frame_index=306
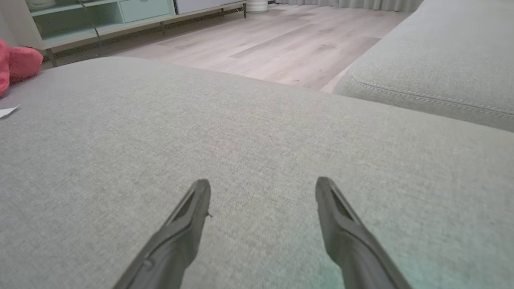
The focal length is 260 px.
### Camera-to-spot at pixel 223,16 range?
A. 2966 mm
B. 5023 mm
A. 2966 mm

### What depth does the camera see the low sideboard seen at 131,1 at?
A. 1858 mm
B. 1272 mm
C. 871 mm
A. 1858 mm

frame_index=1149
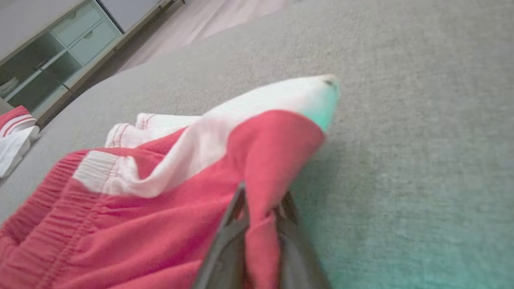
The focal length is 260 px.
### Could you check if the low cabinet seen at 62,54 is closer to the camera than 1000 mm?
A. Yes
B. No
B. No

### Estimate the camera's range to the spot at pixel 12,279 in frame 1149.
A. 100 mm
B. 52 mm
A. 100 mm

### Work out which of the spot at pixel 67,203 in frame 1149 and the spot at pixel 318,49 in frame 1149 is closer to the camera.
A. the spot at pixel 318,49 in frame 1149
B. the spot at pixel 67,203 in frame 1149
B. the spot at pixel 67,203 in frame 1149

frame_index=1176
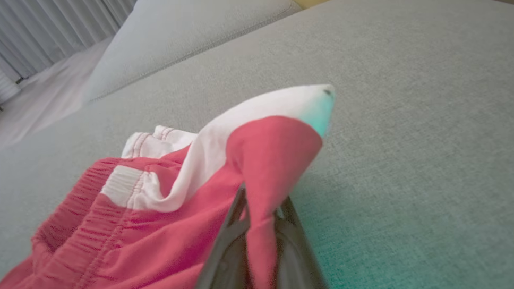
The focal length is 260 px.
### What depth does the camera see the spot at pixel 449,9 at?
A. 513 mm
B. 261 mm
B. 261 mm

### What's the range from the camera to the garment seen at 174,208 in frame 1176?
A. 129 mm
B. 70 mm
A. 129 mm

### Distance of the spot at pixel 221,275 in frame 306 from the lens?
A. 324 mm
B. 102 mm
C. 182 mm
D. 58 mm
B. 102 mm

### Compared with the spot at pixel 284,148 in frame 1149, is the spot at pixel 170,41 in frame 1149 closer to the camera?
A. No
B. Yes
A. No

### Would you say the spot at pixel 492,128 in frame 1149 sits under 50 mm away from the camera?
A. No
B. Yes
A. No

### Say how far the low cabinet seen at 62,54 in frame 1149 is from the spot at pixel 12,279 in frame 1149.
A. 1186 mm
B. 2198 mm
B. 2198 mm

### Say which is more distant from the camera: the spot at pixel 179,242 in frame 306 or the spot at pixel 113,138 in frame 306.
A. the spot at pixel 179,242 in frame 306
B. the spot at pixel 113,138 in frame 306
B. the spot at pixel 113,138 in frame 306

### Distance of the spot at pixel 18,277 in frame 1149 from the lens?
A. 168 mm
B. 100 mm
B. 100 mm

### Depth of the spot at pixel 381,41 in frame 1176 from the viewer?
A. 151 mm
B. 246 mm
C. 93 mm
B. 246 mm

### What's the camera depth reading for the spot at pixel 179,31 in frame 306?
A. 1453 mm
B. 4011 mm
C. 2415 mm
C. 2415 mm

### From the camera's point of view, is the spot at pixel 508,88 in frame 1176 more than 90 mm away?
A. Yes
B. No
A. Yes

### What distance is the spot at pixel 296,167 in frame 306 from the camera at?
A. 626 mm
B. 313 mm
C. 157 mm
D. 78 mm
C. 157 mm

